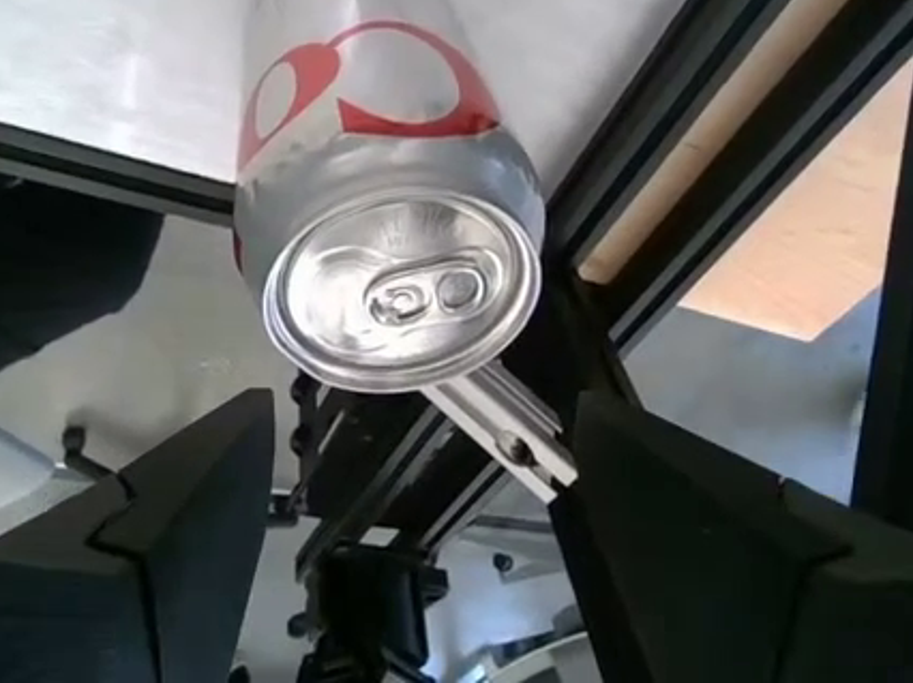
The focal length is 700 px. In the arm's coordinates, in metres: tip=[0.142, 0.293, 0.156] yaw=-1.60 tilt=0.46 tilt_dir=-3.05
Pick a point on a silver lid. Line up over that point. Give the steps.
Silver lid: pixel (406, 283)
Where the gripper would land: (405, 268)
Error right in the image ≈ 0.000 m
Error up in the image ≈ -0.004 m
Image right, in the arm's axes = (cos(yaw), sin(yaw)) = (cos(-1.60), sin(-1.60)) = (-0.029, -1.000)
Image up, in the arm's axes = (-sin(yaw), cos(yaw)) = (1.000, -0.029)
Move = error right * image right + error up * image up = 0.000 * (-0.029, -1.000) + (-0.004) * (1.000, -0.029) = (-0.004, 0.000) m
Goal = tip + move = (0.142, 0.293) + (-0.004, 0.000) = (0.138, 0.293) m
Length of the move = sqrt((-0.004)^2 + 0.000^2) = 0.004 m
Lined up before the move (within 0.02 m)? 0.004 < 0.02, so yes
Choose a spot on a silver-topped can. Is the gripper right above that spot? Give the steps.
Silver-topped can: pixel (391, 215)
Where the gripper would land: (405, 268)
Error right in the image ≈ -0.003 m
Error up in the image ≈ 0.011 m
Image right, in the arm's axes = (cos(yaw), sin(yaw)) = (cos(-1.60), sin(-1.60)) = (-0.029, -1.000)
Image up, in the arm's axes = (-sin(yaw), cos(yaw)) = (1.000, -0.029)
Move = error right * image right + error up * image up = -0.003 * (-0.029, -1.000) + 0.011 * (1.000, -0.029) = (0.011, 0.003) m
Goal = tip + move = (0.142, 0.293) + (0.011, 0.003) = (0.153, 0.296) m
Length of the move = sqrt(0.011^2 + 0.003^2) = 0.011 m
Lined up (within 0.02 m)? 0.011 < 0.02, so yes
